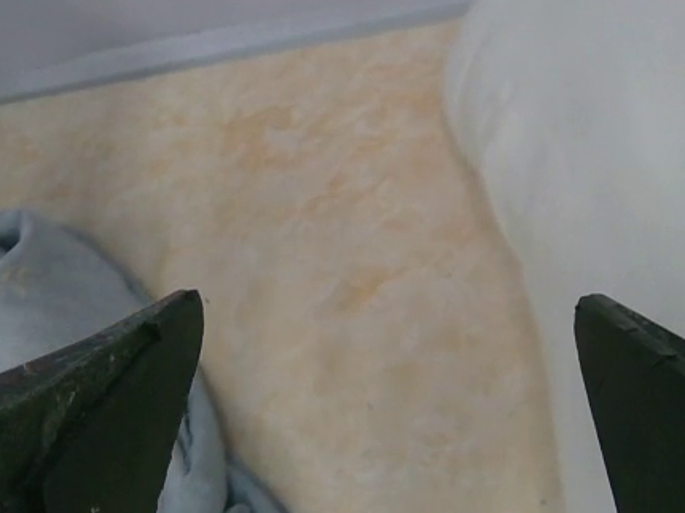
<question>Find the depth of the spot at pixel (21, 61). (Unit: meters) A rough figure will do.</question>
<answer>~0.75 meters.</answer>
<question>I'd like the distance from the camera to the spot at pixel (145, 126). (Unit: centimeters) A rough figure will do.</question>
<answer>~66 centimeters.</answer>
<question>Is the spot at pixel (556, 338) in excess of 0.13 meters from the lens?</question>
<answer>Yep.</answer>
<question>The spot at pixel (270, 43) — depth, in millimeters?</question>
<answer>~627 millimeters.</answer>
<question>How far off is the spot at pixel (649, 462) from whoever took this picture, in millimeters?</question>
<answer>~106 millimeters.</answer>
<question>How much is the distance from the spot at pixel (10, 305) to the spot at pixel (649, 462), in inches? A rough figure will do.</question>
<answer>~19 inches.</answer>
